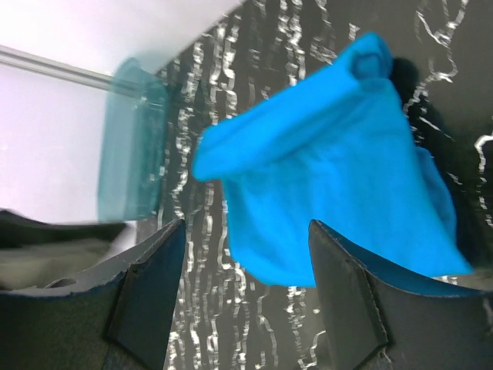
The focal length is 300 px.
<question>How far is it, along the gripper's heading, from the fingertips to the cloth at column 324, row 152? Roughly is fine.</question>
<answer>0.11 meters</answer>
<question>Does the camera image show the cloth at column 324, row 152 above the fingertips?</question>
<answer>yes</answer>
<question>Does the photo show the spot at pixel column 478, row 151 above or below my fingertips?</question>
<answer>above</answer>
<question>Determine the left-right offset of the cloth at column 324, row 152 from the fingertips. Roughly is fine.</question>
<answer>right: 0.07 meters</answer>
